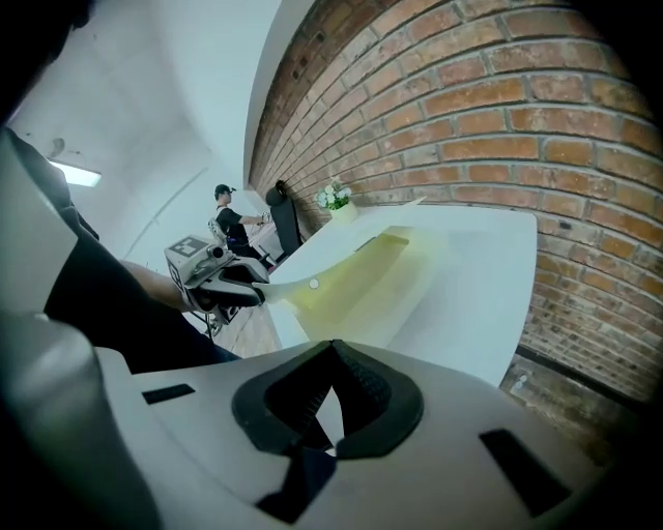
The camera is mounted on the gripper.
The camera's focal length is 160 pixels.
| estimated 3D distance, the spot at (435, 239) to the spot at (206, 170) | 317.6 centimeters |
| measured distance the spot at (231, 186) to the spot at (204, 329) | 263.7 centimeters |
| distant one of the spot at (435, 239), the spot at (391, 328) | the spot at (435, 239) |
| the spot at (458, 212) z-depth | 36.1 centimeters |
